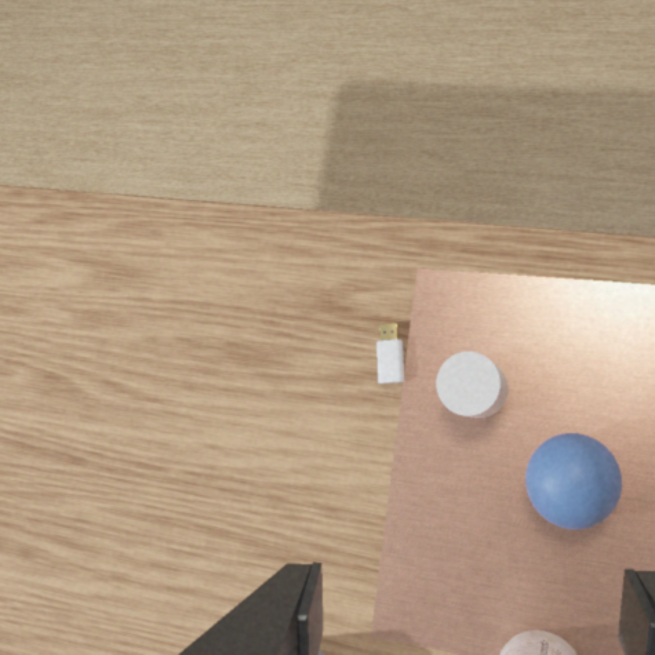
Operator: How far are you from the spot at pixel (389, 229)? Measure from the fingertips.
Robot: About 15 inches from the spot at pixel (389, 229).
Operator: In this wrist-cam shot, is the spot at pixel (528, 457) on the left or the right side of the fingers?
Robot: Right for the spot at pixel (528, 457).
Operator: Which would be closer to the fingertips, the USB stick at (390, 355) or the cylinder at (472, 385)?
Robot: The cylinder is nearer.
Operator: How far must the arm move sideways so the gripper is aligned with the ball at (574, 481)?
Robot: Should be 3 inches right.
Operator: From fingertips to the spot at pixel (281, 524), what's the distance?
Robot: 15 inches away.
